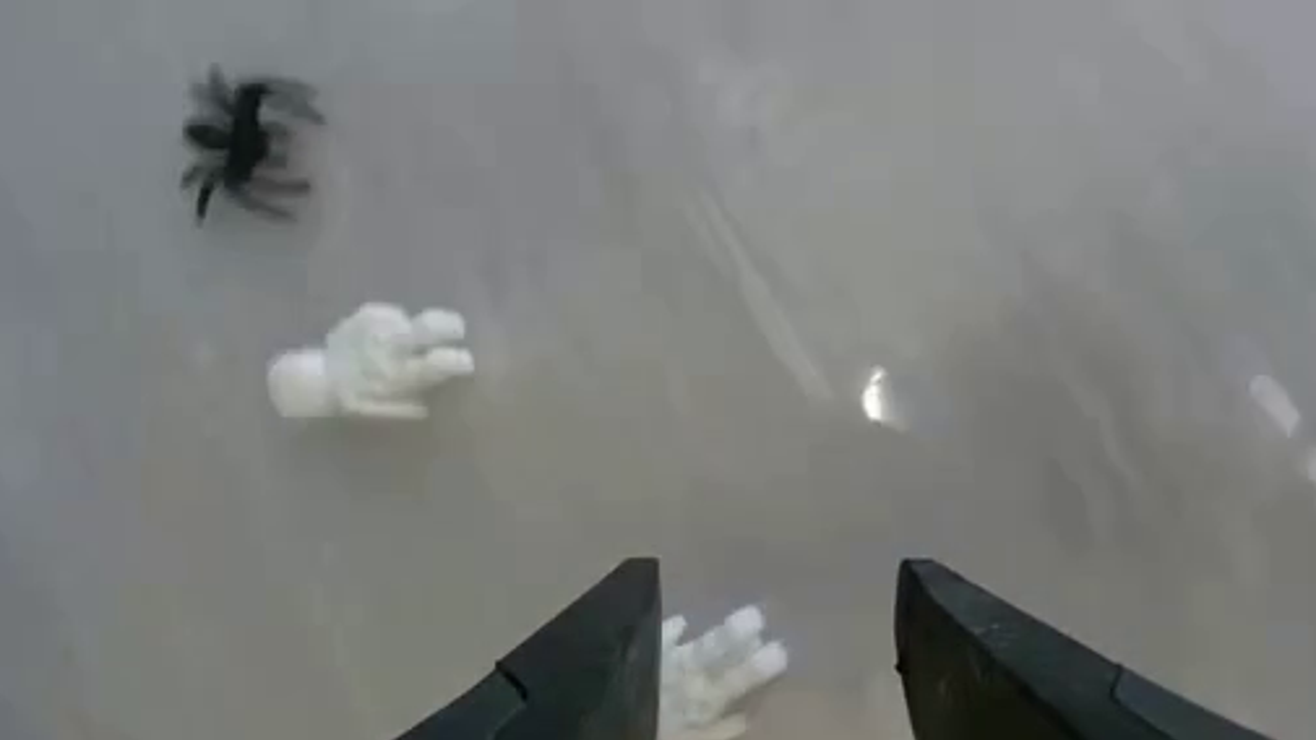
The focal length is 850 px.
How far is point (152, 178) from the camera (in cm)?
16.0
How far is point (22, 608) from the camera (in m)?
0.181
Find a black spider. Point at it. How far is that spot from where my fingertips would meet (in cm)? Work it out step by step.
Where the fingertips would meet: at (801, 609), depth: about 10.9 cm
Black spider: at (241, 142), depth: about 15.2 cm
Forward = object depth - fingertip depth = 15.2 - 10.9 = 4.3 cm
Right of the fingertips: about -9.8 cm
Down from the fingertips: about -7.7 cm
Distance = sqrt(forward^2 + right^2 + down^2) = sqrt(4.3^2 + (-9.8)^2 + (-7.7)^2) = 13.2 cm
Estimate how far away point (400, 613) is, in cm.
14.8
